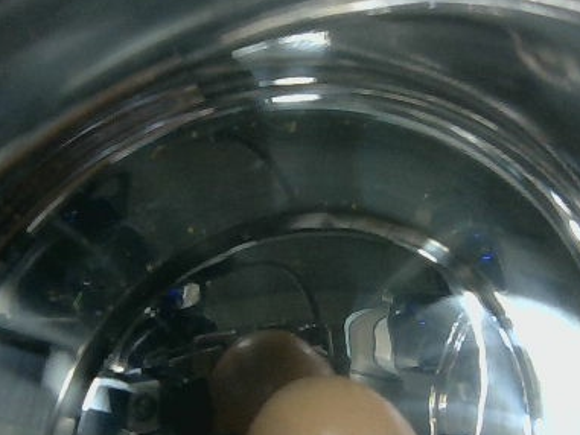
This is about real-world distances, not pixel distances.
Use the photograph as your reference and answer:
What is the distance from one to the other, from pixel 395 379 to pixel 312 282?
34 millimetres

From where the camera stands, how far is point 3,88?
0.316 ft

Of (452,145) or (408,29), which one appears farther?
(452,145)

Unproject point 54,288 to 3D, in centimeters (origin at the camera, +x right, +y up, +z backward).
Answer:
(-5.2, -1.6, -15.5)

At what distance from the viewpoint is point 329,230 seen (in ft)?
0.574

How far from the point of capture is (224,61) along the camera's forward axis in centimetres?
14.5

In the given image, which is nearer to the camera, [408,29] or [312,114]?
[408,29]

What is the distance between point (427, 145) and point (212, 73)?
0.054m

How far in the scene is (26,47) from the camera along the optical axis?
93mm

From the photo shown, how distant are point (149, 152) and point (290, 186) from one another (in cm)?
3.4

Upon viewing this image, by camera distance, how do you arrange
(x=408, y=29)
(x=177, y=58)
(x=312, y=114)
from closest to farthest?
(x=177, y=58)
(x=408, y=29)
(x=312, y=114)

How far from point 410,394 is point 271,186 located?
6.6cm

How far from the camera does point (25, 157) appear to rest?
11.3 cm

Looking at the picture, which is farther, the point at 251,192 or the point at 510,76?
the point at 251,192

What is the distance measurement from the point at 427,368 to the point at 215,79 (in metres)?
0.092

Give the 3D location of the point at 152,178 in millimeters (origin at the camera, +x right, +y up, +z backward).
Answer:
(-31, 9, -161)

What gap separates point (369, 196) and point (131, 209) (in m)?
0.057

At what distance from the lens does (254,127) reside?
161 mm

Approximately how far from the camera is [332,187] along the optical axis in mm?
172

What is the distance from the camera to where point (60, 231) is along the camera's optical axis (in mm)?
153

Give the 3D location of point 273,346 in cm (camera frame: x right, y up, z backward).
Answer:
(-0.4, -3.1, -16.7)

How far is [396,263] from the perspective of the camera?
179 millimetres

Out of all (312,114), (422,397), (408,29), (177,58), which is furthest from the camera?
(422,397)
